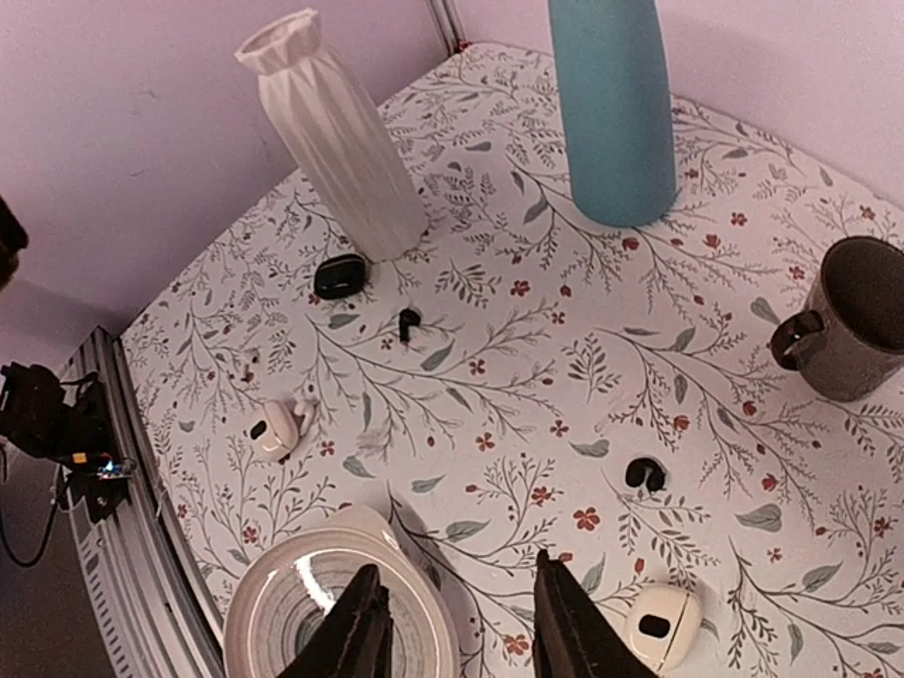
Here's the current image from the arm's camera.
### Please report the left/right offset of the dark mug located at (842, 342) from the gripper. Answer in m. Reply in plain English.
With respect to the gripper tips, the lateral displacement of the dark mug located at (842, 342) is 0.234 meters right.

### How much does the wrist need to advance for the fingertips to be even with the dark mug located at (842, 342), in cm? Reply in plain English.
The along-axis distance from the fingertips to the dark mug located at (842, 342) works out to 13.9 centimeters.

